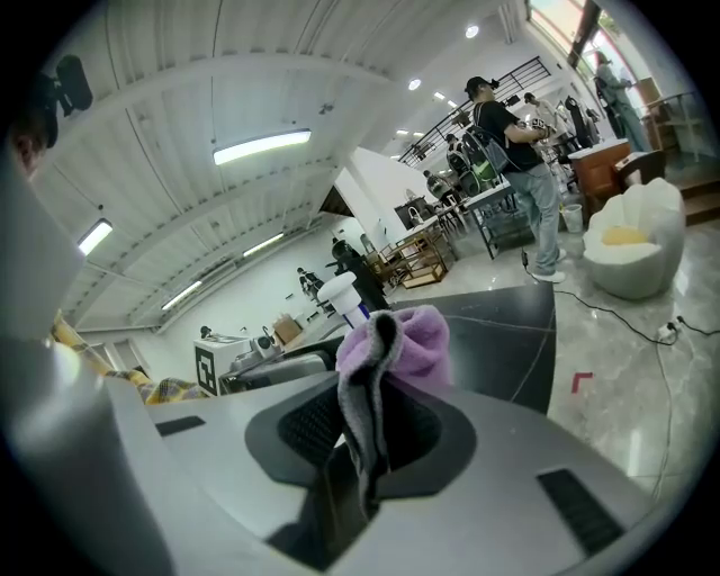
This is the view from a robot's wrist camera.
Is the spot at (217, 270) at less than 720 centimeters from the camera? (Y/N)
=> Y
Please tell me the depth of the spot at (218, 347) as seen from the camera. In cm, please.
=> 14.7 centimeters
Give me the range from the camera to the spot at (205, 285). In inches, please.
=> 148.6 inches
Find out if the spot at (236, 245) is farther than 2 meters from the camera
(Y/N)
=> Y
